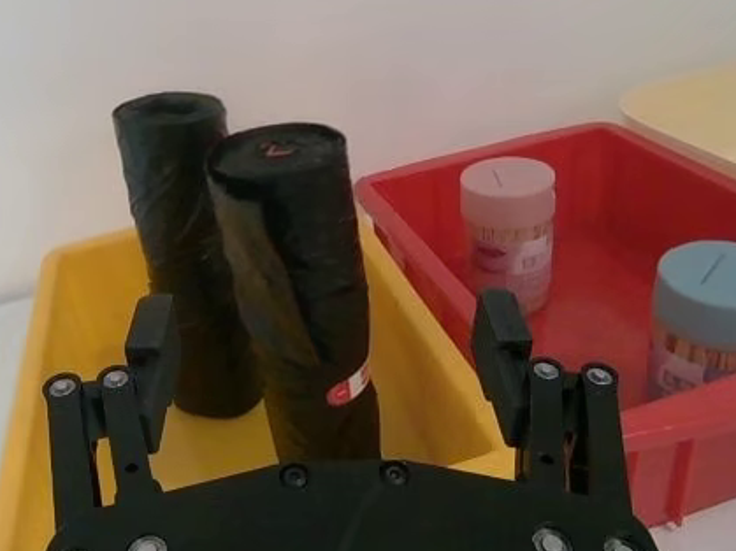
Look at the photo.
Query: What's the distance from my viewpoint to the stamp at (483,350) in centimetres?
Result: stamp not found
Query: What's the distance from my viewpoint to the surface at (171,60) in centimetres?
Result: 44.1cm
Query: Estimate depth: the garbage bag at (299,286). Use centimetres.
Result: 22.5cm
